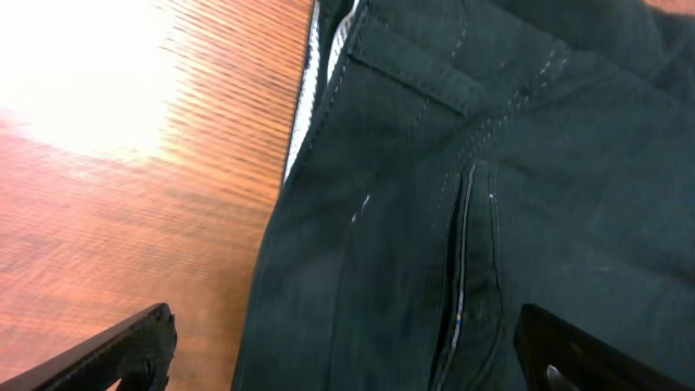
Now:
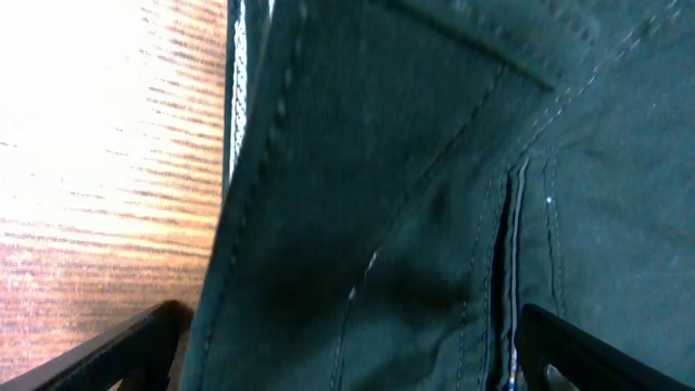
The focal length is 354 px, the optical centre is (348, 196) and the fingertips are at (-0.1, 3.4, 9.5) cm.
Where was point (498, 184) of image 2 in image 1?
[453, 178]
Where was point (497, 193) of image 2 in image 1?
[452, 184]
